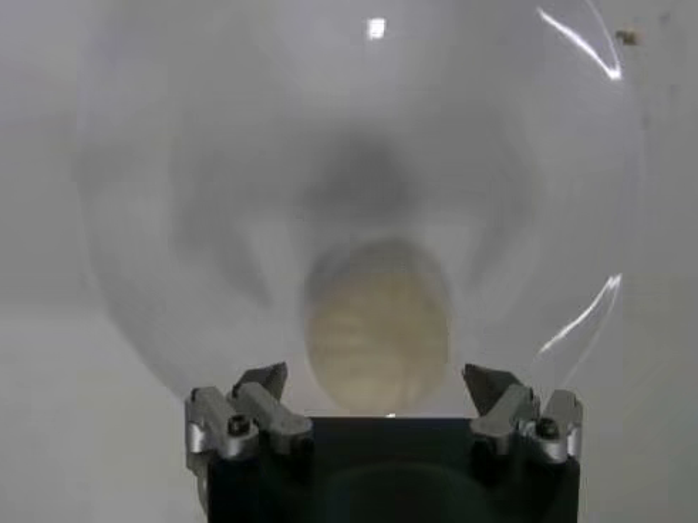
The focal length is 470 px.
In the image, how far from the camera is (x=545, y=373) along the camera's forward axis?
0.30 meters

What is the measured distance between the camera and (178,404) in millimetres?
269

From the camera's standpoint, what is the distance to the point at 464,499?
12.5 cm

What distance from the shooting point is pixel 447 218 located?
11.17 inches

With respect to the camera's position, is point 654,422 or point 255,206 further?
point 654,422

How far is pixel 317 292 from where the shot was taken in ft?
0.91

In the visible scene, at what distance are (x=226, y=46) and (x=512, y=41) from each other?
6.52 inches

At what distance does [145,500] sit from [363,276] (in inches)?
7.16

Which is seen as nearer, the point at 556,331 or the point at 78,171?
the point at 78,171

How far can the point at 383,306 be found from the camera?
281 millimetres

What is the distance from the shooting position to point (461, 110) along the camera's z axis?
280mm

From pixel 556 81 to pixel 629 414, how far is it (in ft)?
0.73

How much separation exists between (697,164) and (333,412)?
0.950ft

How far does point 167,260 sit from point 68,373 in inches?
3.28

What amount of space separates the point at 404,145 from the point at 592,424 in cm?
22.2

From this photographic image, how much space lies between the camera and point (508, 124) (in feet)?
0.93

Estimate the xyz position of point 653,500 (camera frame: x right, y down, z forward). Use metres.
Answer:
(0.211, 0.166, 0.316)

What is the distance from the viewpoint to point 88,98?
25.3 centimetres

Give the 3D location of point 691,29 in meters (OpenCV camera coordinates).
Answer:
(0.224, -0.152, 0.300)

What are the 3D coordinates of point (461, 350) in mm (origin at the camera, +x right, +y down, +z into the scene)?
(70, 55, 290)

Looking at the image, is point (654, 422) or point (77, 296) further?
point (654, 422)
